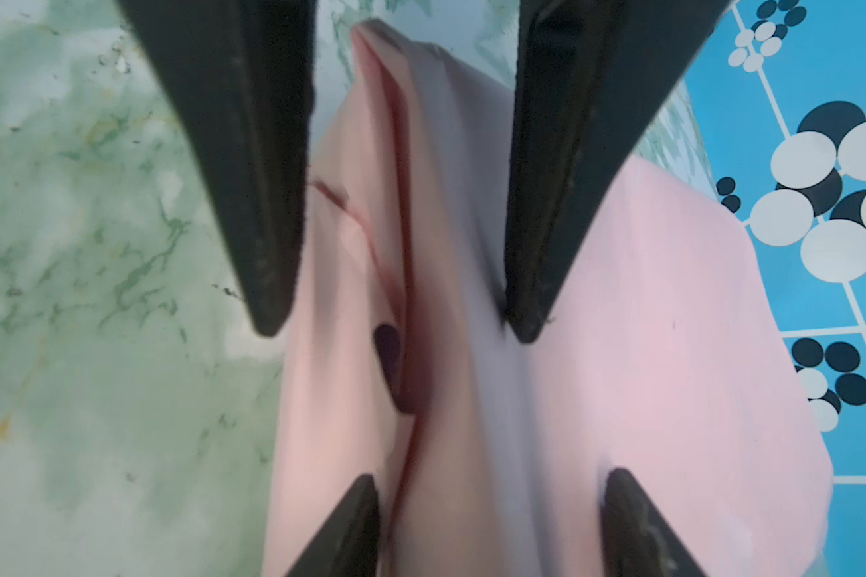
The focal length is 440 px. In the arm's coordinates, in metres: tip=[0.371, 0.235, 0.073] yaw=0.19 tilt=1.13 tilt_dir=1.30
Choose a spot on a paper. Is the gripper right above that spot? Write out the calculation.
Paper: pixel (643, 338)
Spot straight below the gripper: (481, 499)
Offset right in the picture ≈ 0.051 m
Offset up in the picture ≈ 0.040 m
Picture right, in the arm's axes = (cos(yaw), sin(yaw)) = (cos(0.19), sin(0.19)) = (0.982, 0.189)
Picture up, in the arm's axes = (-sin(yaw), cos(yaw)) = (-0.189, 0.982)
Move = offset right × picture right + offset up × picture up = 0.051 × (0.982, 0.189) + 0.040 × (-0.189, 0.982) = (0.043, 0.049) m
Goal = tip + move = (0.371, 0.235) + (0.043, 0.049) = (0.414, 0.284) m
Distance to move = √(0.043² + 0.049²) = 0.065 m
Lined up (within 0.02 m)? 0.065 ≥ 0.02, so no
